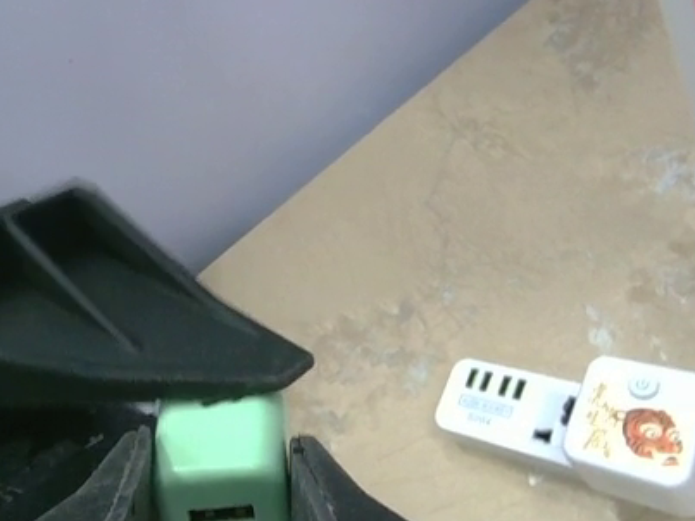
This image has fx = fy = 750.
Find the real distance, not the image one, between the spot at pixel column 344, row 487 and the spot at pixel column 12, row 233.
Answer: As the crow flies, the spot at pixel column 344, row 487 to the spot at pixel column 12, row 233 is 106 millimeters.
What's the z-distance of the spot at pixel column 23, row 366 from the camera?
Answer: From the lens, the spot at pixel column 23, row 366 is about 140 millimeters away.
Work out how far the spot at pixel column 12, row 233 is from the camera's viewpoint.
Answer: Judging by eye, the spot at pixel column 12, row 233 is 165 millimeters from the camera.
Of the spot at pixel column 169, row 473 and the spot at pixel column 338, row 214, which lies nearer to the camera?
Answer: Comparing the spot at pixel column 169, row 473 with the spot at pixel column 338, row 214, the nearer to the camera is the spot at pixel column 169, row 473.
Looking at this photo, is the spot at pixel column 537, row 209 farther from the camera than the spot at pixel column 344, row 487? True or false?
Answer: True.
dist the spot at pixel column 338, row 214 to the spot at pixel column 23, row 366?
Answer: distance from the spot at pixel column 338, row 214 to the spot at pixel column 23, row 366 is roughly 523 millimeters
